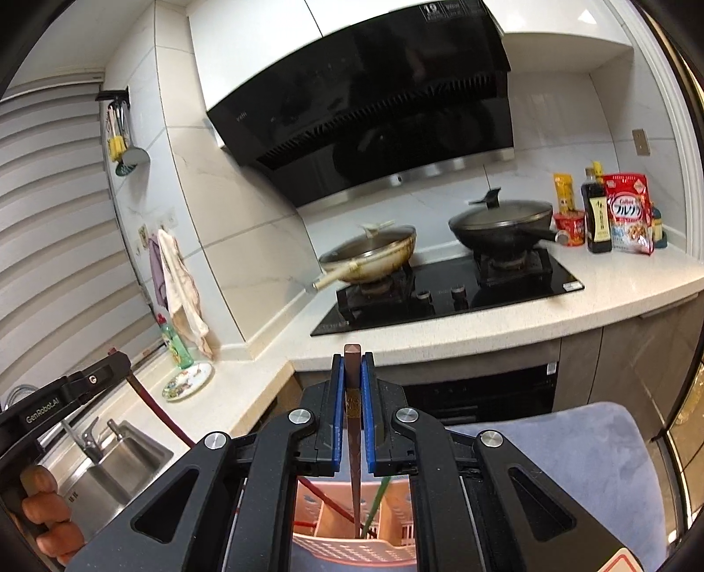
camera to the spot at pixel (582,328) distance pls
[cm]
approximately 42.7 centimeters

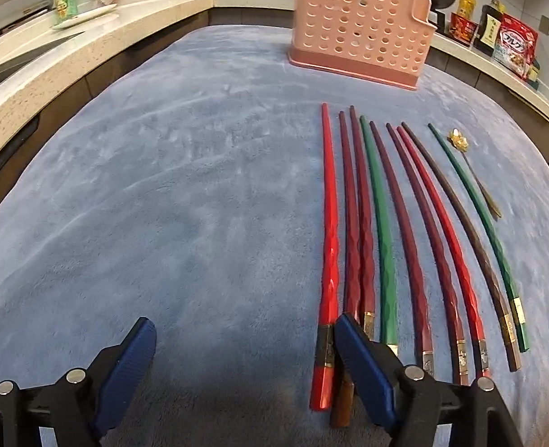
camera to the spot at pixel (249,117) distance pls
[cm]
approximately 22.1 centimeters

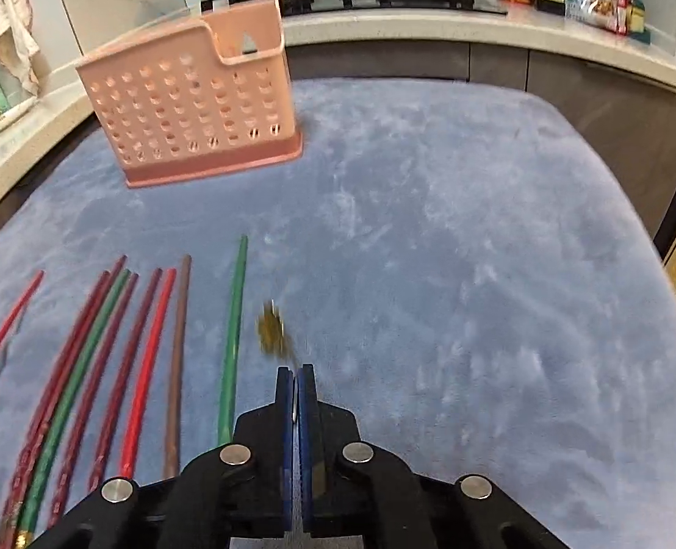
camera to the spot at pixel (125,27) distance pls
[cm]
approximately 73.9 centimeters

